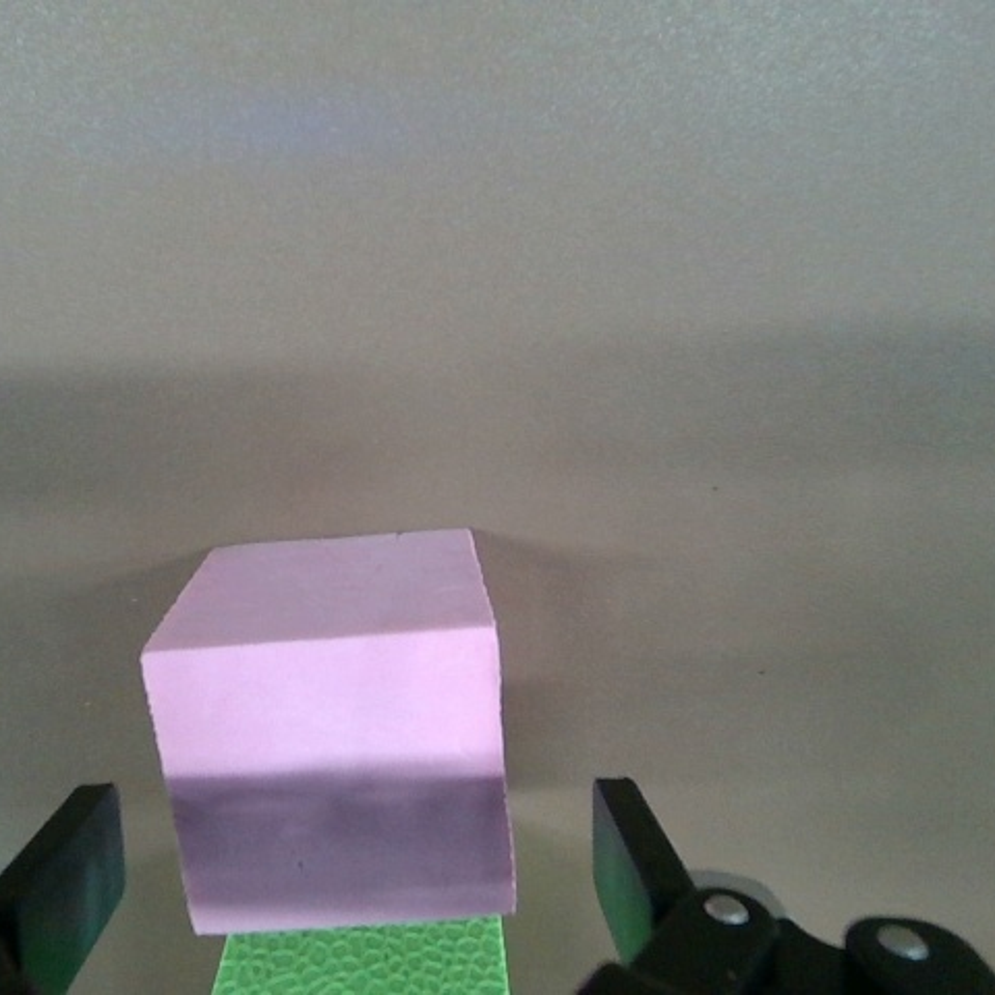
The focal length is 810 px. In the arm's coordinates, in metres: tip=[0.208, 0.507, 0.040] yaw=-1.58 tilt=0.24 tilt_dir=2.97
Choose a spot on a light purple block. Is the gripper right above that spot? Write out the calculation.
Light purple block: at (336, 716)
Where the gripper would land: (360, 792)
Error right in the image ≈ -0.001 m
Error up in the image ≈ 0.034 m
Image right, in the arm's axes = (cos(yaw), sin(yaw)) = (cos(-1.58), sin(-1.58)) = (-0.009, -1.000)
Image up, in the arm's axes = (-sin(yaw), cos(yaw)) = (1.000, -0.009)
Move = error right × image right + error up × image up = -0.001 × (-0.009, -1.000) + 0.034 × (1.000, -0.009) = (0.034, 0.001) m
New position = tip + move = (0.208, 0.507) + (0.034, 0.001) = (0.242, 0.508) m
Distance to move = √(0.034² + 0.001²) = 0.034 m
Lined up (within 0.02 m)? 0.034 ≥ 0.02, so no
